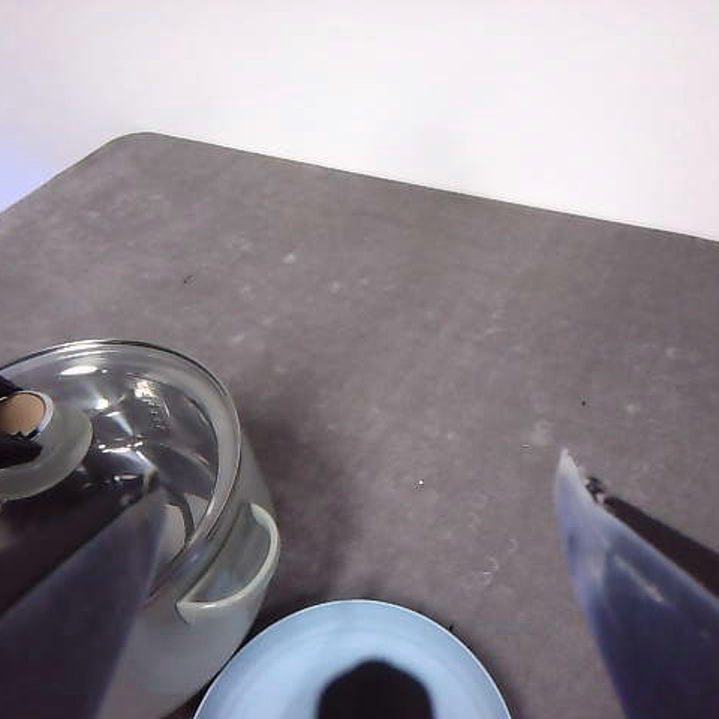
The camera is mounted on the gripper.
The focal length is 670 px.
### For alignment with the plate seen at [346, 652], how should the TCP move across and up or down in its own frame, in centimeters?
left: 1, then down: 28

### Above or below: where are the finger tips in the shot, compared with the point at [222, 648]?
above

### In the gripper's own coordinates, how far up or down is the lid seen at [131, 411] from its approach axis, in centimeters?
down: 15

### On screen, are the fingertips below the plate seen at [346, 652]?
no

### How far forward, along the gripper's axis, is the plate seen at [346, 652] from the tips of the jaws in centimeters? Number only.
24

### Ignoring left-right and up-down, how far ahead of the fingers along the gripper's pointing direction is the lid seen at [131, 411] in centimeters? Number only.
34

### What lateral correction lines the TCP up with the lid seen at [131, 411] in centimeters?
left: 17

